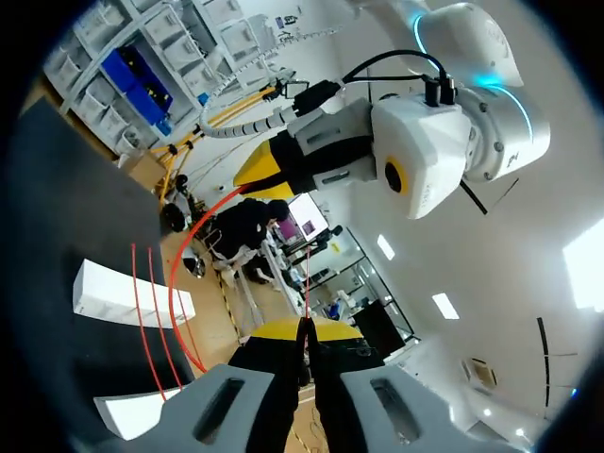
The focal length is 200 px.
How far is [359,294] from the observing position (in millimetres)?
5797

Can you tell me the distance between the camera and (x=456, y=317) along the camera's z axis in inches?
96.72

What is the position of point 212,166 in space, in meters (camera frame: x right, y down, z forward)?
(-1.245, -0.849, 2.325)

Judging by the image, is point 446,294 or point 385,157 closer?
point 385,157

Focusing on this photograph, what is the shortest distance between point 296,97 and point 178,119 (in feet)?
7.501

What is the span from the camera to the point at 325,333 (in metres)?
0.081

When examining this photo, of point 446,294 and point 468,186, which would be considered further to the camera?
point 446,294

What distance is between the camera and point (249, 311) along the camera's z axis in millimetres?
2392

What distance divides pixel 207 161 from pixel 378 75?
7.572 feet

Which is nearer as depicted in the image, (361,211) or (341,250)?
(361,211)

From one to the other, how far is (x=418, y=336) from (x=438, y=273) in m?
3.237

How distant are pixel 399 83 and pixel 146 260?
2.220 m

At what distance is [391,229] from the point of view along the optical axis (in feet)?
12.240

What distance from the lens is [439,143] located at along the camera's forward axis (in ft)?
0.300

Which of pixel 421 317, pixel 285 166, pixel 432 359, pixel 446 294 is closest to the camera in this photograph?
pixel 285 166

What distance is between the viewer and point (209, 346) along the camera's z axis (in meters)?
1.324

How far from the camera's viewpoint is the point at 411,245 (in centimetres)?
320.0

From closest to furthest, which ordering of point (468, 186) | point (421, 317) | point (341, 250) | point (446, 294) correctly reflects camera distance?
point (468, 186)
point (446, 294)
point (421, 317)
point (341, 250)

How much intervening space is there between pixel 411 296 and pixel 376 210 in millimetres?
2421

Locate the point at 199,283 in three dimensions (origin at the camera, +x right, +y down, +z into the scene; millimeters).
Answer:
(-1085, 531, 1751)

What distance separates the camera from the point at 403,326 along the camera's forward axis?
514.9cm

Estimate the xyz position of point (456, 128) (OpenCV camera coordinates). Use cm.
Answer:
(10.4, -7.1, 9.5)

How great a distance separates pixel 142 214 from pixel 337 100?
9.337ft
